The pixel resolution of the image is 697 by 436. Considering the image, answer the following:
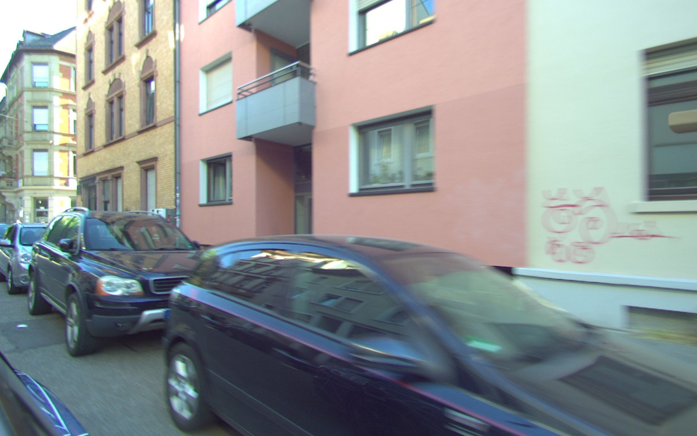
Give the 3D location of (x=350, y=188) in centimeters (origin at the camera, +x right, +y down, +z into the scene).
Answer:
(5, -56, 729)

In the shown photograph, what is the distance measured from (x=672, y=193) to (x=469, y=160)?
2437 mm

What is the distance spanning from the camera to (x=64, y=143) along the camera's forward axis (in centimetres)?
3039

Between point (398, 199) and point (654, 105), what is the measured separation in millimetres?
3613

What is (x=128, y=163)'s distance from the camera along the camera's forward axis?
15216 mm

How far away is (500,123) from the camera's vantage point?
5.44 meters

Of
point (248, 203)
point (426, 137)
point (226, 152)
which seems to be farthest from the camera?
point (226, 152)

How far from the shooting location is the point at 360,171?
24.4ft

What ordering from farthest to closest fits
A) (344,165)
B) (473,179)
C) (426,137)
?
1. (344,165)
2. (426,137)
3. (473,179)

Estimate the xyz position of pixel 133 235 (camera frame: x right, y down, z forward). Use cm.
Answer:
(-307, 25, 528)

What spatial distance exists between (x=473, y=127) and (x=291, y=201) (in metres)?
5.78

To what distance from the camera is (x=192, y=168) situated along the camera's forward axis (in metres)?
11.6

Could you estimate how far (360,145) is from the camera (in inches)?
296

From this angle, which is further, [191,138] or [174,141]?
[174,141]

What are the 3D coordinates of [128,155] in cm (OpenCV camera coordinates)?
(-909, -251, 1527)

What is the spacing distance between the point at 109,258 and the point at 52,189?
1295 inches

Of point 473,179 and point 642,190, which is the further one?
point 473,179

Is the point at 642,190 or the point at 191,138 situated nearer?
the point at 642,190

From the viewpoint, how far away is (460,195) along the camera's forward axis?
584 cm

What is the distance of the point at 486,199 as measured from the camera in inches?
219

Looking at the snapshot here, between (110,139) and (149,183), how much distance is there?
4.62m

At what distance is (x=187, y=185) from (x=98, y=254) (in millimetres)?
7542

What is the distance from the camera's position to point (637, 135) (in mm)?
4422
